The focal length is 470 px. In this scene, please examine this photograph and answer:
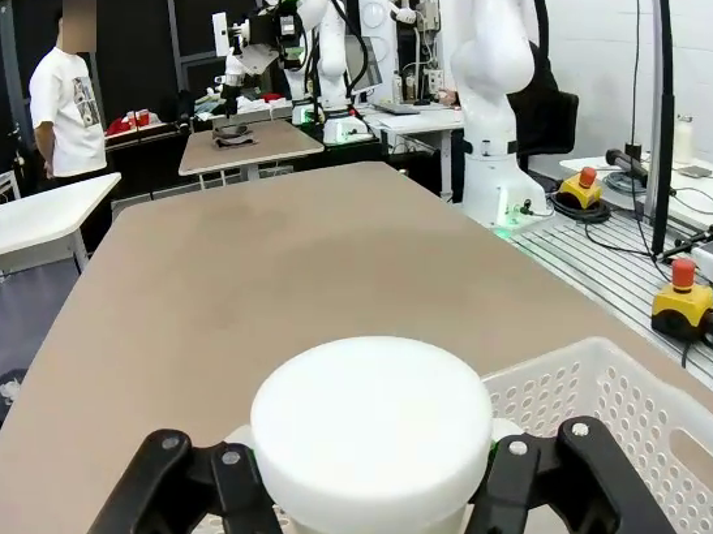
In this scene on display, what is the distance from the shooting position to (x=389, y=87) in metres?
3.093

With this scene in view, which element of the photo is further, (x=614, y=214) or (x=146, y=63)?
(x=146, y=63)

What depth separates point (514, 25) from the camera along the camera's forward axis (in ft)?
2.528

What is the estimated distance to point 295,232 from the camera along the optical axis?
2.272 feet

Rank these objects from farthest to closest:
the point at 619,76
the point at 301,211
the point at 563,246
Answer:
the point at 619,76 → the point at 563,246 → the point at 301,211

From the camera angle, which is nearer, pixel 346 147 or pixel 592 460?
pixel 592 460

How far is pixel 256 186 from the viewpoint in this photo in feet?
3.154

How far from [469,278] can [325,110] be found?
1686 millimetres

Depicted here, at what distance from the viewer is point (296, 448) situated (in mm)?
91

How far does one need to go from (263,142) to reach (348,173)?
1.266 metres

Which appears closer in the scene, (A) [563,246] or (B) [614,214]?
(A) [563,246]

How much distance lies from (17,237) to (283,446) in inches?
44.05

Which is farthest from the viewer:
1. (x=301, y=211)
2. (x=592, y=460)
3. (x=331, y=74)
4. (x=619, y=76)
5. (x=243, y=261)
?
(x=619, y=76)

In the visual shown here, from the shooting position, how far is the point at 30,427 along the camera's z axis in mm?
325

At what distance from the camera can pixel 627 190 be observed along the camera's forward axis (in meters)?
0.994

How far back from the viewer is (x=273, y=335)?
1.443 ft

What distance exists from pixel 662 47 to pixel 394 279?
537 mm

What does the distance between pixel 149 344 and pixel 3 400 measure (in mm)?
1025

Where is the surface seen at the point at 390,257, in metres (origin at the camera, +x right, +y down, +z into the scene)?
(0.041, -0.012, 0.578)

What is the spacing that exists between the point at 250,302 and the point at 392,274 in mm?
163

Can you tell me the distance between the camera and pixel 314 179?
972mm

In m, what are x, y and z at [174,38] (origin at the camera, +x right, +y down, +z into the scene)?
(-1.804, -2.226, 4.014)

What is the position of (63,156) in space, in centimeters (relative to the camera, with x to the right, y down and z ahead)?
(-135.2, -50.0, 184.0)
